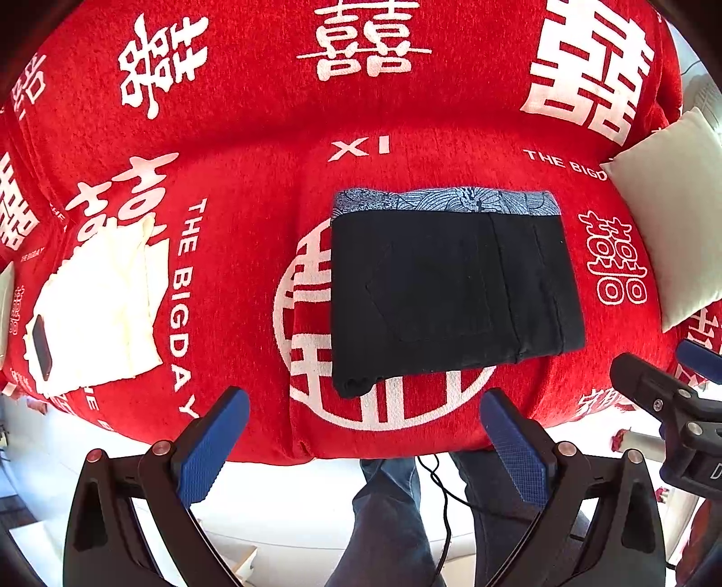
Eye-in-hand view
Prompt: depth from camera for the red sofa cover @ column 253, row 190
Measure in inches. Return JSON.
Response: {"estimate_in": 14.8}

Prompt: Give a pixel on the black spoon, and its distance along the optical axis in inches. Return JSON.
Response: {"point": null, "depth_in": null}

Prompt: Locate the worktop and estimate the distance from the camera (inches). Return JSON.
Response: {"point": null, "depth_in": null}

